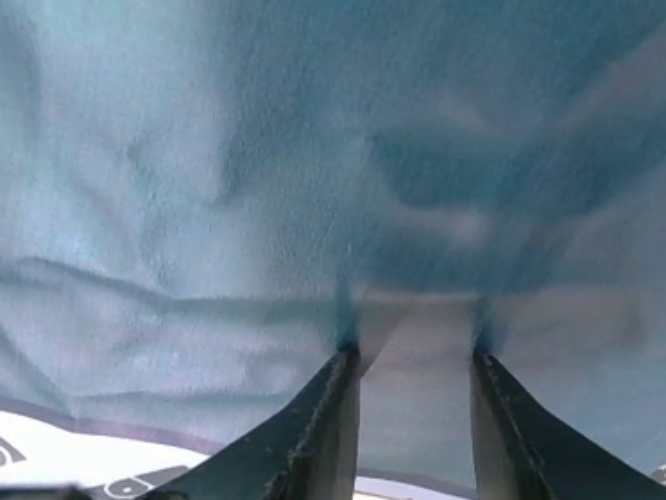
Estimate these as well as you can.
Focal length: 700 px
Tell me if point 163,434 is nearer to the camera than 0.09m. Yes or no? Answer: no
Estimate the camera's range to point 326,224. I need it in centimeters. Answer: 12.3
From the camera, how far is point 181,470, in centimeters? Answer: 17.9
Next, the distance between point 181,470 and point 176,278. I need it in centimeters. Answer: 6.9
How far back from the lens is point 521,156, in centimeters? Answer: 11.2
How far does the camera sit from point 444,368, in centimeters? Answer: 15.1
